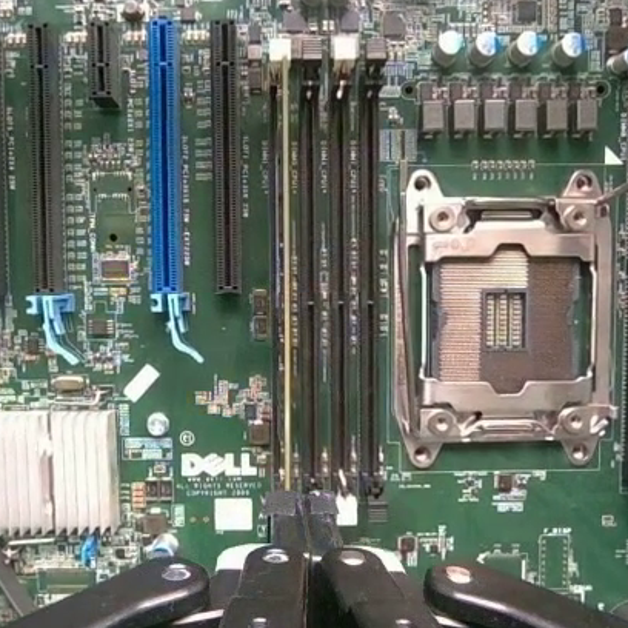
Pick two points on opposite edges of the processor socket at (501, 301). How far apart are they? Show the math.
Actual size ≈ 8.3 cm
Edges: (500, 199), (504, 441)
Apparent size = √((504 − 500)² + (441 − 199)²) = 242 px
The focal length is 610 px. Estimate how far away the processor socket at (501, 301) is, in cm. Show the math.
Distance = focal length × actual size ÷ apparent size = 610 × 8.3 ÷ 242 = 20.9 cm
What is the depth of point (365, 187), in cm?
20.8
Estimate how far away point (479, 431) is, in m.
0.209
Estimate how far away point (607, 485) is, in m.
0.216
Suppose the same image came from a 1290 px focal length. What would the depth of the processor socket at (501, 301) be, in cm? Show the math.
Distance = focal length × actual size ÷ apparent size = 1290 × 8.3 ÷ 242 = 44.2 cm
